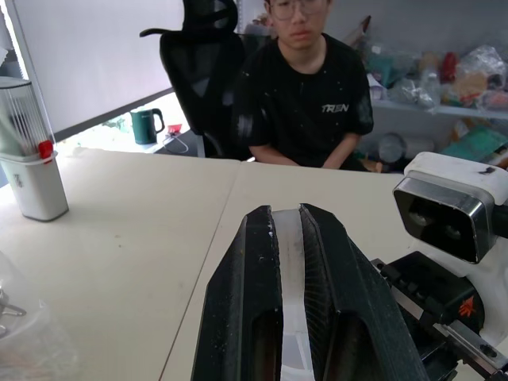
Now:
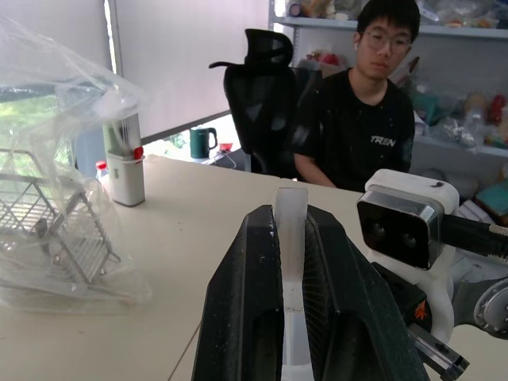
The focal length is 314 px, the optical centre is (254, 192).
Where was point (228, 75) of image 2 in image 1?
[164, 44]
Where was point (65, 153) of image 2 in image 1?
out of view
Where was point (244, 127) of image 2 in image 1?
[190, 105]
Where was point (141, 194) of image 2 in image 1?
[62, 202]
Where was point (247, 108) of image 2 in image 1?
[192, 83]
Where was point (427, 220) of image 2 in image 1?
moved
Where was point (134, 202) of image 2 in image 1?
[53, 214]
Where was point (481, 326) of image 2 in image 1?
out of view
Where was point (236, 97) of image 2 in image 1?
[178, 71]
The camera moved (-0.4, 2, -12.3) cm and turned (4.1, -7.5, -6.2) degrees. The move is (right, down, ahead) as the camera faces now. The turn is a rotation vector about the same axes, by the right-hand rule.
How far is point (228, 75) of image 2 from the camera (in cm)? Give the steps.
Same point in image 1: (164, 44)
Lens distortion: small
With the camera's turn undone = (164, 44) rotated by (-4.1, 7.5, 6.2) degrees = (223, 68)
Shift in y = 68 − 75 = -7 px, too small to triangulate
Depth by eye ≈ 114.3 cm
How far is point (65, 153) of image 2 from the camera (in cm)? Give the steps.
Same point in image 1: out of view, so can't triangulate
Depth by eye ≈ 34.6 cm
